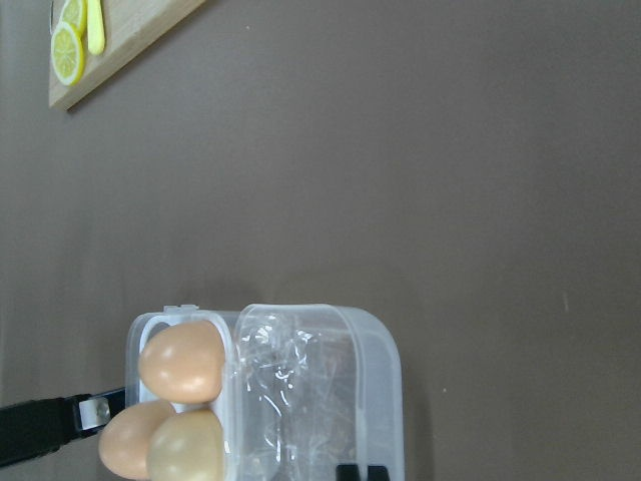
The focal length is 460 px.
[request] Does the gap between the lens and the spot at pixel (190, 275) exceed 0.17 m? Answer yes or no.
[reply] Yes.
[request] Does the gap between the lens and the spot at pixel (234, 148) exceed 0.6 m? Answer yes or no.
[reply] No.
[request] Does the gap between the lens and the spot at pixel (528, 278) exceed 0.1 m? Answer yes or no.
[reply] Yes.
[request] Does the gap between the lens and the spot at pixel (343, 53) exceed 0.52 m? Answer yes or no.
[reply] No.
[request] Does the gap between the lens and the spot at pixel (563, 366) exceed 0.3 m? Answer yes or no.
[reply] No.
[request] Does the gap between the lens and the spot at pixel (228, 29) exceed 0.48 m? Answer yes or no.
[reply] No.
